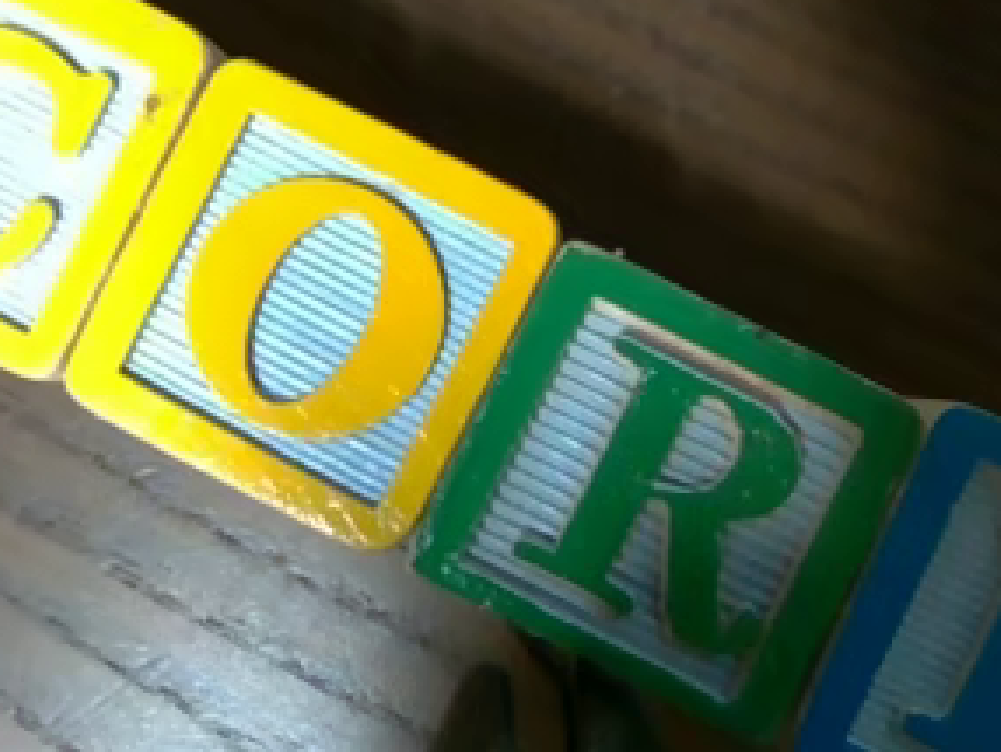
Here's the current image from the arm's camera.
the green block at (680, 463) width estimate - 0.030 meters
distance camera to the green block at (680, 463) - 0.082 meters
